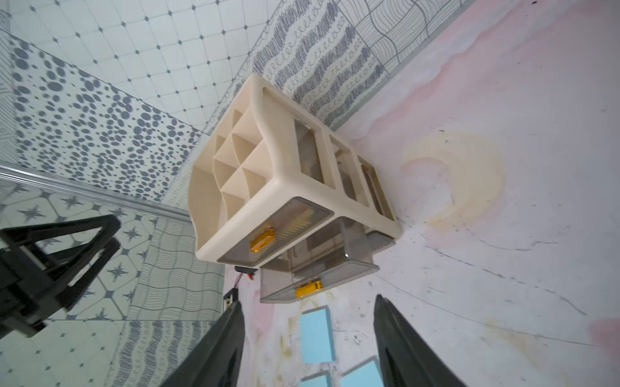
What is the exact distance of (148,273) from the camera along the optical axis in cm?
68.6

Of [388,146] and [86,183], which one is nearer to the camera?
[388,146]

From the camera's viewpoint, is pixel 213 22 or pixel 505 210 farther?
pixel 213 22

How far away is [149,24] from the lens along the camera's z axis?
1.291ft

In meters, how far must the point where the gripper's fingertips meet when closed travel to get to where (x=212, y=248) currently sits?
0.232

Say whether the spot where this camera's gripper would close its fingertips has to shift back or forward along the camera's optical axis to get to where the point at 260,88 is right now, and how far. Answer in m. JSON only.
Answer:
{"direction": "forward", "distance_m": 0.168}

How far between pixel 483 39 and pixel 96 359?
40.90 inches

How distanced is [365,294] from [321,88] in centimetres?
43.2

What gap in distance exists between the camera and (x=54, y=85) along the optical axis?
44.9cm

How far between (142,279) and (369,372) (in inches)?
27.23

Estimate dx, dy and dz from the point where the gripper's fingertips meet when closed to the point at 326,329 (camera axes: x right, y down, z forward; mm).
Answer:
(37, 191, 305)

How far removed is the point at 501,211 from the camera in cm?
27.7

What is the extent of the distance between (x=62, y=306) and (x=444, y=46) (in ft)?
2.161

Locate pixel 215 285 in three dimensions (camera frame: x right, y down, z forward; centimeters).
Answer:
(-34.2, 33.5, 81.2)

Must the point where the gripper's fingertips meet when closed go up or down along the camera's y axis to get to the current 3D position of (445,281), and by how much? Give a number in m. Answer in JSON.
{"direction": "down", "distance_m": 0.067}

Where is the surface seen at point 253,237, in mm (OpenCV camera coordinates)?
(-69, 59, 284)

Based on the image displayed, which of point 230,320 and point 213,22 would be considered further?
point 213,22

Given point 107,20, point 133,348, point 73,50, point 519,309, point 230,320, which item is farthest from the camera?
point 133,348

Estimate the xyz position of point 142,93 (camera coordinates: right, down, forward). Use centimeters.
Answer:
(-36.6, -20.1, 48.4)

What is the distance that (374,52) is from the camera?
18.91 inches

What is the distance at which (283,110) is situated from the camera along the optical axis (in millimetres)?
292

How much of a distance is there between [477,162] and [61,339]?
0.924 meters

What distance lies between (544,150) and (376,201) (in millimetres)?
209

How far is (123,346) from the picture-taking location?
0.573 m

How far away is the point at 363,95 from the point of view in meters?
0.557

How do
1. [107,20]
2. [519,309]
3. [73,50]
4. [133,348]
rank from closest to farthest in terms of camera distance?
1. [519,309]
2. [107,20]
3. [73,50]
4. [133,348]

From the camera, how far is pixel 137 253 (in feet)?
2.266
